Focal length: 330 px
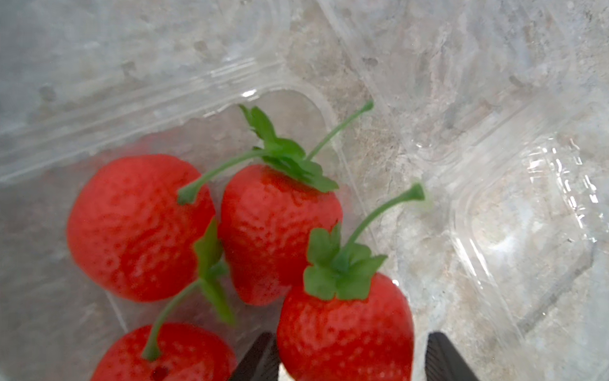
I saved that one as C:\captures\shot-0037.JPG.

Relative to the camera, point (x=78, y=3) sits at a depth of 11.6 cm.
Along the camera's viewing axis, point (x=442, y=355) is 8.1 cm out.
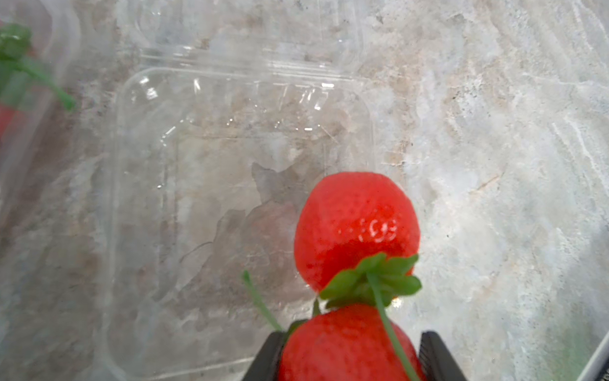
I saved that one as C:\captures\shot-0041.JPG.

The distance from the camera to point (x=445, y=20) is 19.9 cm.
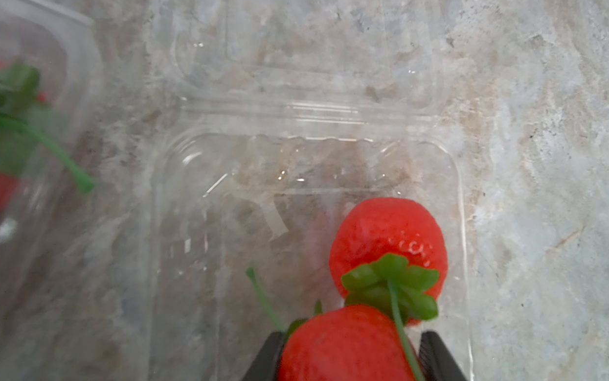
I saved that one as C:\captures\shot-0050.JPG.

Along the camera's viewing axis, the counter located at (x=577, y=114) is 16.6 cm out.
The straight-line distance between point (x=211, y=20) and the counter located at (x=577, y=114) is 19.9 cm.
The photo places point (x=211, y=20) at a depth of 13.0 cm.
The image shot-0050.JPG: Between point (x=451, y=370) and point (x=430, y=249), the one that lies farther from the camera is point (x=430, y=249).
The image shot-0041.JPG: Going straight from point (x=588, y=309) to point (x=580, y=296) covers 1.1 cm.
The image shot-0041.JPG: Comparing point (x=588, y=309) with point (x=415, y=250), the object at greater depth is point (x=588, y=309).
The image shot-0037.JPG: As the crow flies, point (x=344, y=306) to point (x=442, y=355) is 2.7 cm.
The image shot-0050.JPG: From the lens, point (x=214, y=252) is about 12.7 cm away.
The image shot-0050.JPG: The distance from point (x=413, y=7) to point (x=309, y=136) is 8.2 cm.
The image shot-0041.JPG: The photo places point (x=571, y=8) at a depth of 23.0 cm.
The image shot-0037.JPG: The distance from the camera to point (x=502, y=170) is 15.3 cm.
